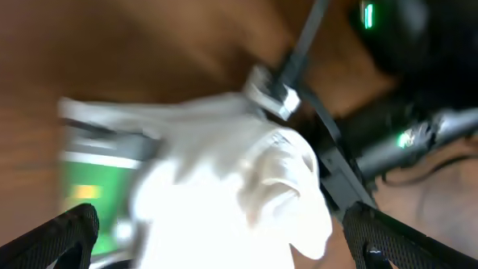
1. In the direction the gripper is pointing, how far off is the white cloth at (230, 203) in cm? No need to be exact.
8 centimetres
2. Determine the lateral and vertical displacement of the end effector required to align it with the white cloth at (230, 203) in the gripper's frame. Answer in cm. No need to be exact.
right by 1 centimetre / down by 7 centimetres
